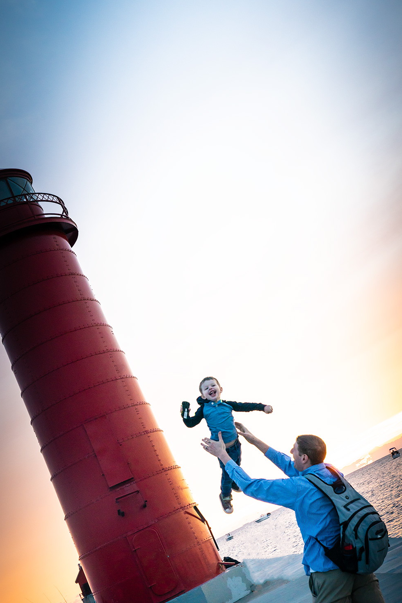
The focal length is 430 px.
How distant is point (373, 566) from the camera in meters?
2.62

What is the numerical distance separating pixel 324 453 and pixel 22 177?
13689mm

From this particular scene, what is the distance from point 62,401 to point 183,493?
3.84m

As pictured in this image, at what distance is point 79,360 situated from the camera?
36.3 ft

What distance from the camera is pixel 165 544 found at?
9.86m

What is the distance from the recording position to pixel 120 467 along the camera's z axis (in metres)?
10.2

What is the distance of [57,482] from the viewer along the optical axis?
10.8 meters

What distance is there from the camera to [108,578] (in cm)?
974

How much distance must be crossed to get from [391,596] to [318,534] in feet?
8.93

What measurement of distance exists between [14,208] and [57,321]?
13.0 feet

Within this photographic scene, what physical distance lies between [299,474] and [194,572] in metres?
8.46

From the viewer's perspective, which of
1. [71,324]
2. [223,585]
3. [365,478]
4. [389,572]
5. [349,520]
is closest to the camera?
[349,520]

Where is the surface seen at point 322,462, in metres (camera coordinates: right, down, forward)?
(0.87, 1.16, 3.08)

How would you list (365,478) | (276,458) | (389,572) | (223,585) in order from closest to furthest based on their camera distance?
(276,458) < (389,572) < (223,585) < (365,478)

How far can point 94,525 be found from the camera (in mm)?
9980

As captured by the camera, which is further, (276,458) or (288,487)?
(276,458)

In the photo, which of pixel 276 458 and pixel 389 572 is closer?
pixel 276 458

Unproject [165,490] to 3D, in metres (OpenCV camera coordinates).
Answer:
(-0.88, 4.60, 10.41)

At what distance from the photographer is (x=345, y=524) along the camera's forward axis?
2.69m

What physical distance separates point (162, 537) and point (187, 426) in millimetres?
6185

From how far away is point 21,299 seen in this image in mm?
11704

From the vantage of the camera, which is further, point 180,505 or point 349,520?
point 180,505

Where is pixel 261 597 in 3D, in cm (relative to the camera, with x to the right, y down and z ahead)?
(114, 559, 800)
